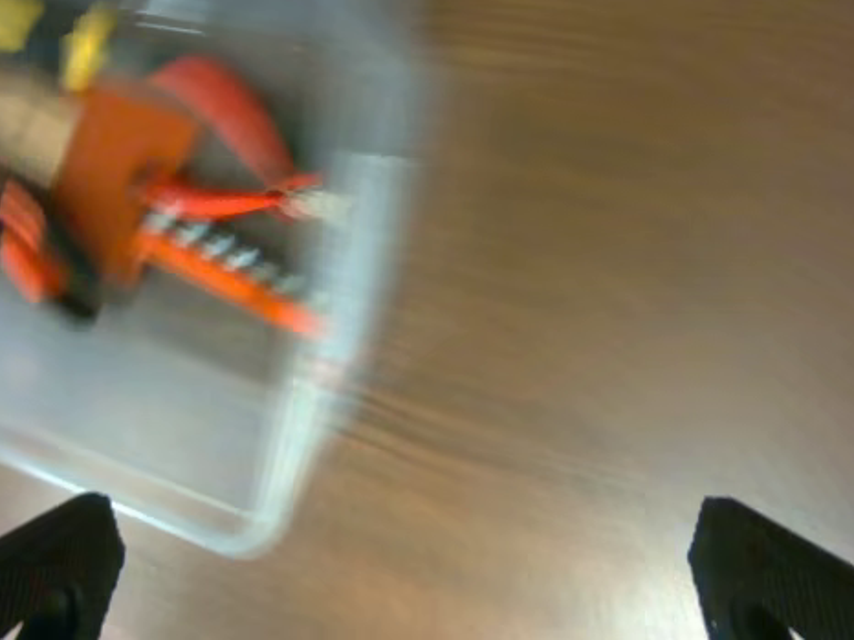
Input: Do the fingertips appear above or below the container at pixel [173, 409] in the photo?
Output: Below
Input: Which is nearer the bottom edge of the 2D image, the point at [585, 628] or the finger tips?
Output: The point at [585, 628]
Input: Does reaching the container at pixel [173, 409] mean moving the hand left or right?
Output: Left
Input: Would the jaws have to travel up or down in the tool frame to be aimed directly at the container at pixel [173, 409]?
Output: Down
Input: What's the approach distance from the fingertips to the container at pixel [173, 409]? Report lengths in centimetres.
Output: 18.4 cm
